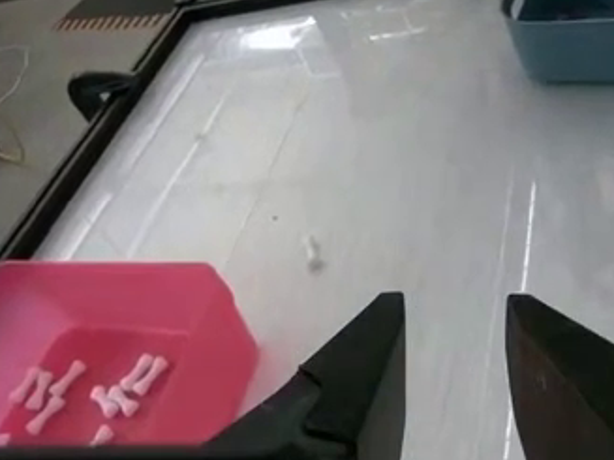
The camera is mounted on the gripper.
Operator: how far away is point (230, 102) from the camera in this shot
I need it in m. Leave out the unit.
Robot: 0.575
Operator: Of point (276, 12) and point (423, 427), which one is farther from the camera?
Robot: point (276, 12)
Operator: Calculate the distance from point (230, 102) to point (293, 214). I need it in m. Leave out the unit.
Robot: 0.181
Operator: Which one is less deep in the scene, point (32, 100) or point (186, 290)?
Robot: point (186, 290)
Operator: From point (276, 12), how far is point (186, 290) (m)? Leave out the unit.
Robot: 0.399
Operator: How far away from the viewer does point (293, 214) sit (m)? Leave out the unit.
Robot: 0.443
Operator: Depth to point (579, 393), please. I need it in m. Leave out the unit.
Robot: 0.069
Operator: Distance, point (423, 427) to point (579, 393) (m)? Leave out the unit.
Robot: 0.249
